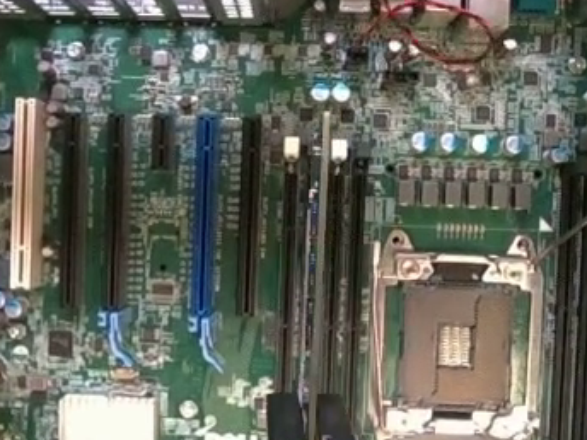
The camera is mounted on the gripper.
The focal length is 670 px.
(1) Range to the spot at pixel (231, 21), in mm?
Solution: About 304 millimeters
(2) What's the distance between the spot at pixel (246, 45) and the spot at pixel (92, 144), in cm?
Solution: About 8.5 centimeters
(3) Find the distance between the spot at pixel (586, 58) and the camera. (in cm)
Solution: About 31.1 centimeters
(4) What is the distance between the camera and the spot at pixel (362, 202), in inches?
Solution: About 12.0 inches
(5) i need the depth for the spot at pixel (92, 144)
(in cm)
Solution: About 30.8 centimeters
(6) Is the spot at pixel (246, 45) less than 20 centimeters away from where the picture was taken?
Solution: No
